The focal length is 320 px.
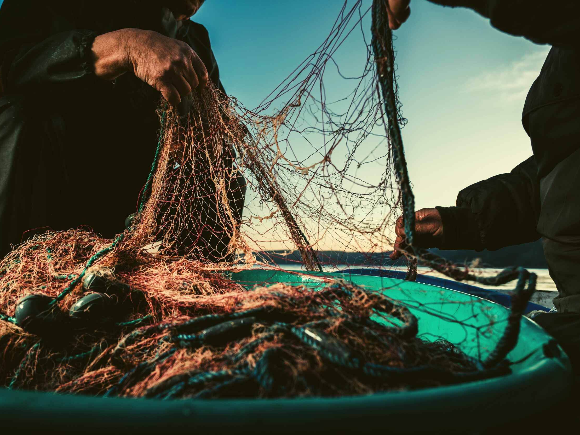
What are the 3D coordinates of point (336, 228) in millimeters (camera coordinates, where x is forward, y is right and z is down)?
(963, 138, 34)

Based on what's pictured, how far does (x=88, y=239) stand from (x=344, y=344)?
34.5 inches

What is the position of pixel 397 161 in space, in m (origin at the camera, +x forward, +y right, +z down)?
(0.59, 0.20, -0.10)

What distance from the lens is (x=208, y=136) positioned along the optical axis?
1.19 m

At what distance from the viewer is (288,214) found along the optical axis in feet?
3.71

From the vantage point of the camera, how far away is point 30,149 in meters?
1.18

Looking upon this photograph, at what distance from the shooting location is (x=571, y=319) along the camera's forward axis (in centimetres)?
80

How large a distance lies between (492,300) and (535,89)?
0.72 meters

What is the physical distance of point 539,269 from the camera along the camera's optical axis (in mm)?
4264

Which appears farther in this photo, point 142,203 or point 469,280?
point 142,203

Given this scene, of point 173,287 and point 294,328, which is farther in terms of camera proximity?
point 173,287

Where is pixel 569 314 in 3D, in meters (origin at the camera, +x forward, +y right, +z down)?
(0.82, 0.70, 0.24)

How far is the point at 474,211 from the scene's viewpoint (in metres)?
1.38

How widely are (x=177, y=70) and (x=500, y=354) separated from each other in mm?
1114

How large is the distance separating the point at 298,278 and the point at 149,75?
85 cm

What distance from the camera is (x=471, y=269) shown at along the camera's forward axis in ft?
1.67

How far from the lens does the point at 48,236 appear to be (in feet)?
3.15

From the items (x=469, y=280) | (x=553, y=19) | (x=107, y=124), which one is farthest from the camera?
(x=107, y=124)

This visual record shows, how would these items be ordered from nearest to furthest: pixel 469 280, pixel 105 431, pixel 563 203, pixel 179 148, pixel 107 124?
pixel 105 431
pixel 469 280
pixel 563 203
pixel 179 148
pixel 107 124

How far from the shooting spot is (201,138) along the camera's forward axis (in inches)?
47.7

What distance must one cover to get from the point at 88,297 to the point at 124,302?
0.11m

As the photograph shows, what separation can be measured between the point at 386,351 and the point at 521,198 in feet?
3.94

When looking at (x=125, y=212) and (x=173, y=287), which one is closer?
(x=173, y=287)
